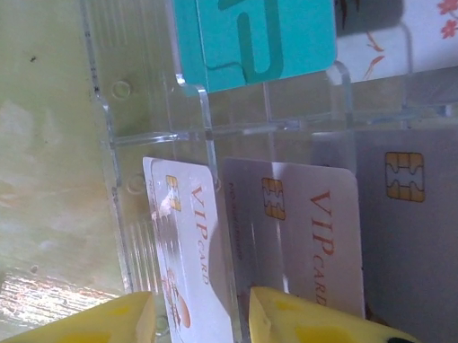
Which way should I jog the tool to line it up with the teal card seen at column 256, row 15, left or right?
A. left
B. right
B
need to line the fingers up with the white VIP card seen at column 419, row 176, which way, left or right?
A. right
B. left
A
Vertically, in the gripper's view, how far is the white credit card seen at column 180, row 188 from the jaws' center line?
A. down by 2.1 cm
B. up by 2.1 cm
B
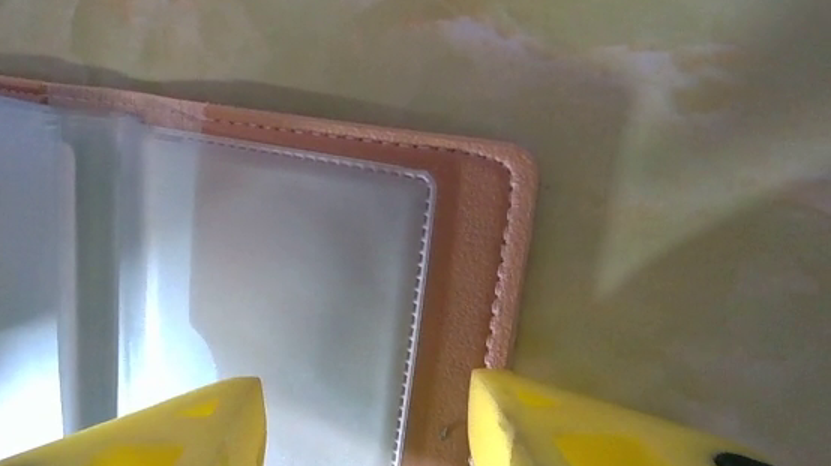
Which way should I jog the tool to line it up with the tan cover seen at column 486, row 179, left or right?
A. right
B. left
A
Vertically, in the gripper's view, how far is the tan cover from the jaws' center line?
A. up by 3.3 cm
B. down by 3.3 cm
A
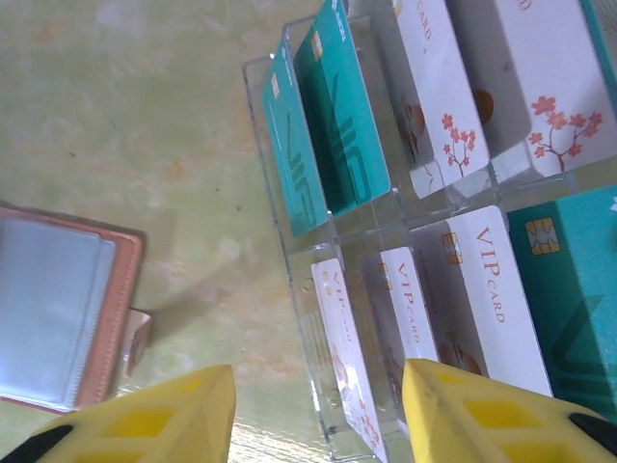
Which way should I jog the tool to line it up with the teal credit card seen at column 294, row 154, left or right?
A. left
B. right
A
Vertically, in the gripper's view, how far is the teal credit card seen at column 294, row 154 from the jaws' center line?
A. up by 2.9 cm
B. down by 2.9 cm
A
